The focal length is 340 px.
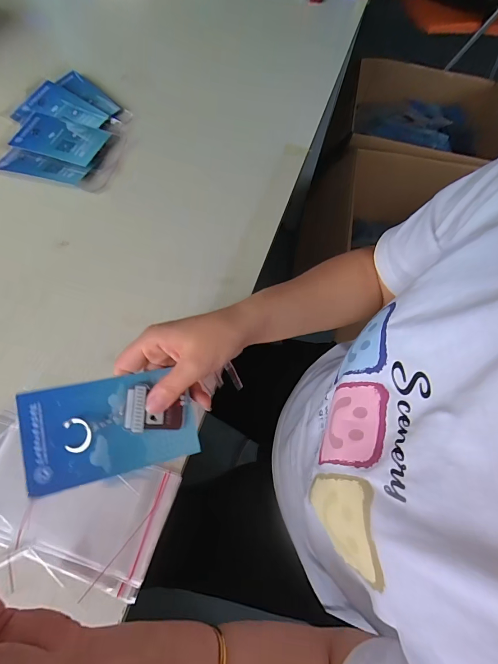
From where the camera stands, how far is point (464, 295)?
0.226 metres

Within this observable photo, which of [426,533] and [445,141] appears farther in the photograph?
[445,141]

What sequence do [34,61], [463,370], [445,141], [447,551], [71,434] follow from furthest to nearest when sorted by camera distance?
[445,141]
[34,61]
[71,434]
[463,370]
[447,551]

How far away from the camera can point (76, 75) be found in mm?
581

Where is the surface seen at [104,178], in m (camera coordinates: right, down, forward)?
(-0.215, -0.225, 0.492)

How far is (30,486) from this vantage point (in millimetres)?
245

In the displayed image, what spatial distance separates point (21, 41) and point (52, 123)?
0.365 meters

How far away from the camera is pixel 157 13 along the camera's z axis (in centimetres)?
80.9

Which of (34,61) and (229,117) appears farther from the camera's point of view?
(229,117)

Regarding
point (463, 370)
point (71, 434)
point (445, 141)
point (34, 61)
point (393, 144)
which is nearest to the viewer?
point (463, 370)

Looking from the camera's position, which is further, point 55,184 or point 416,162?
point 416,162

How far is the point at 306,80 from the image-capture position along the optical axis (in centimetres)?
108.4

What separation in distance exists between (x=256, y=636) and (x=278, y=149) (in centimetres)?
136.1

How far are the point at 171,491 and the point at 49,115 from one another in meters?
0.589

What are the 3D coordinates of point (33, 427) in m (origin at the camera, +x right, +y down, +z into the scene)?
(-0.166, 0.074, 0.254)

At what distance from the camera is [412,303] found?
0.825 ft

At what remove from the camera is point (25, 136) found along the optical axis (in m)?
0.512

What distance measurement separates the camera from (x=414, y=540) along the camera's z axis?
18.9 centimetres

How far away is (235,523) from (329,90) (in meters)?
1.301

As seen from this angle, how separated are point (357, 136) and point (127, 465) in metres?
1.262

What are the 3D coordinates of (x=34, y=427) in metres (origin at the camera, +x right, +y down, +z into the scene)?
(-0.166, 0.074, 0.255)

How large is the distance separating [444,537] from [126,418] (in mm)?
232

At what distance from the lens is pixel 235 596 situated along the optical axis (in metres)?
0.508
